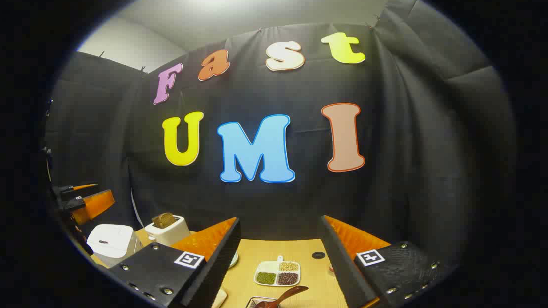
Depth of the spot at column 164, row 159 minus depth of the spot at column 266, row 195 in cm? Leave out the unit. 12.7
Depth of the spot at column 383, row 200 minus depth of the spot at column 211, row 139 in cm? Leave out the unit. -17.7
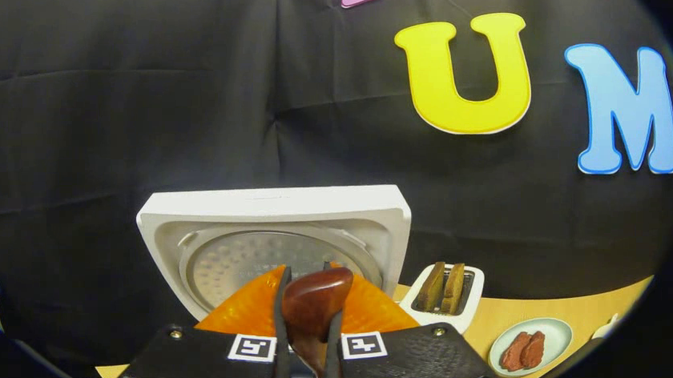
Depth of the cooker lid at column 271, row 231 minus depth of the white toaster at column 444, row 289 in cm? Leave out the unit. -17.4
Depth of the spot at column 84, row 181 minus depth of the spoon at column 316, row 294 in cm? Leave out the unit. 38.1
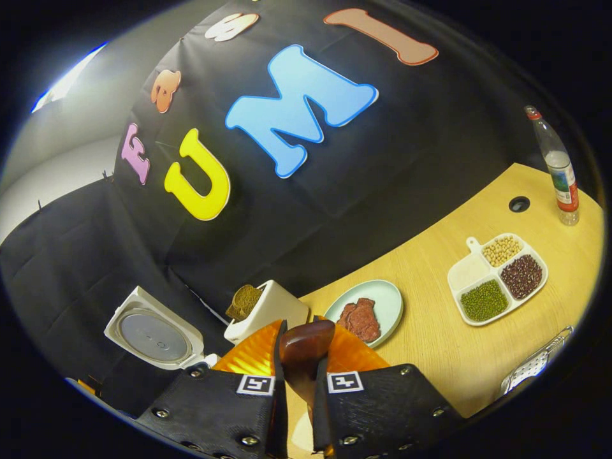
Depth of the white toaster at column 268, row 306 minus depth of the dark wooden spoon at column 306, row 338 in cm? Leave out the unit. 37.6
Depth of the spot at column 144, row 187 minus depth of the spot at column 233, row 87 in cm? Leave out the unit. 32.3
